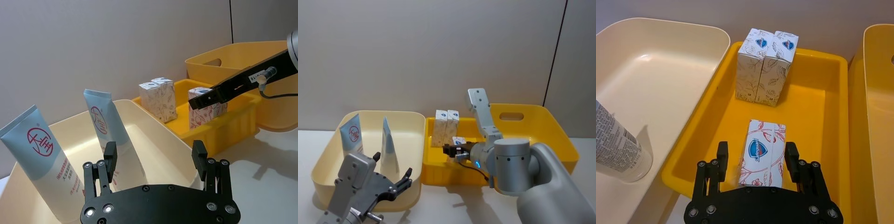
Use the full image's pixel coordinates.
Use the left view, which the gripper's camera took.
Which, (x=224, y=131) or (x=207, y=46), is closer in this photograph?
(x=224, y=131)

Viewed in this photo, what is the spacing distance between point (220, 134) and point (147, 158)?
0.14m

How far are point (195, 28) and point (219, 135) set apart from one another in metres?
0.34

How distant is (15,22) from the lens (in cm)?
35.9

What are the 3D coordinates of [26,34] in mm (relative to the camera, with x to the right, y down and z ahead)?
(-250, -160, 371)

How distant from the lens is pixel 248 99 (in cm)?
33.5

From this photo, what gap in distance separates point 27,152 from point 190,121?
0.27 meters

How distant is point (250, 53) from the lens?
0.53 metres

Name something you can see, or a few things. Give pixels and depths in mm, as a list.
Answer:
- red-logo tube [40, 149]: 207 mm

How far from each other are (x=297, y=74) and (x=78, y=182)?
0.36 meters

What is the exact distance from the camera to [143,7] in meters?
0.44

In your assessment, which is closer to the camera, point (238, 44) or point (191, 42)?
point (191, 42)

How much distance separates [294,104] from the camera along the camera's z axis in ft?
1.00

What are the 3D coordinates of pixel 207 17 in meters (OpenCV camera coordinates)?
(0.166, -0.267, 0.513)

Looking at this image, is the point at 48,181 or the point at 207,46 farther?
the point at 207,46

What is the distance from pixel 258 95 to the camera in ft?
1.06

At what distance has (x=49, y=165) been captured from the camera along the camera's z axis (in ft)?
0.69

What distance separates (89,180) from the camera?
142 millimetres
